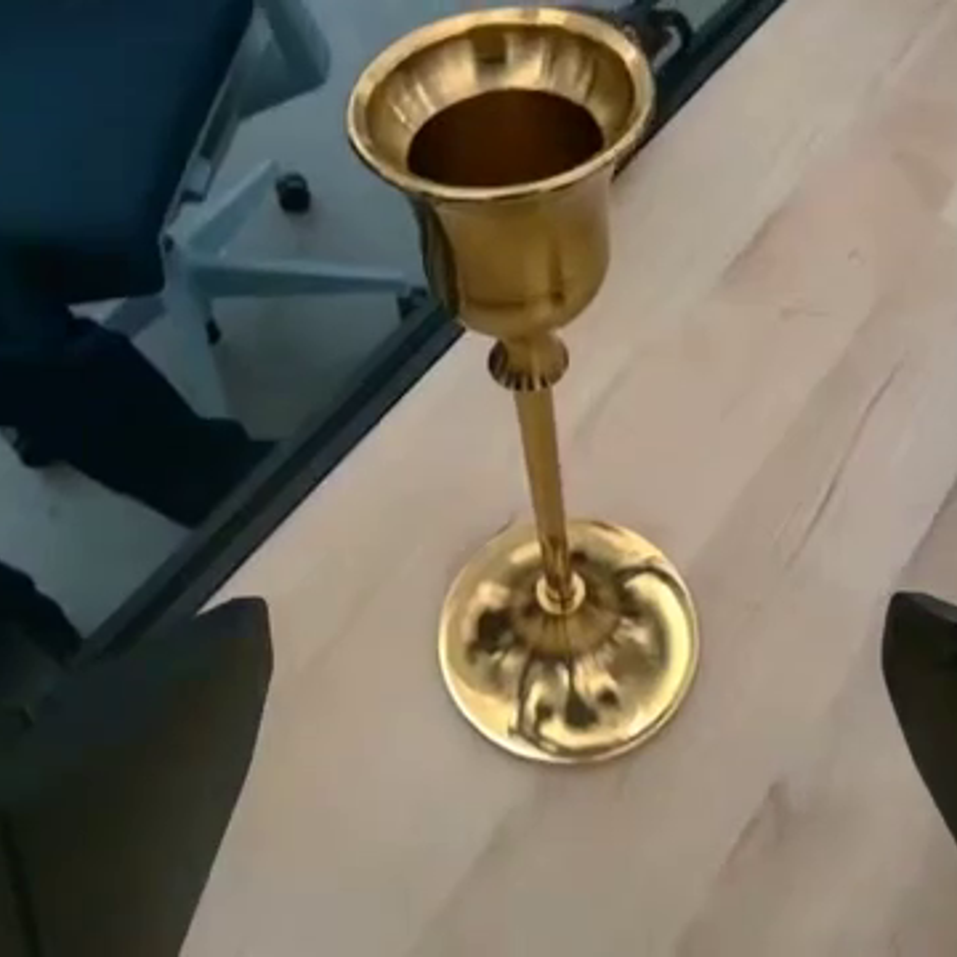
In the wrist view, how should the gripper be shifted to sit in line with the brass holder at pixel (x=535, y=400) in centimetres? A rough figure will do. Roughly 1 cm to the left and 2 cm up.
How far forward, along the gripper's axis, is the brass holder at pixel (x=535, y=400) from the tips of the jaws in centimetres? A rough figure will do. Looks like 3 cm.
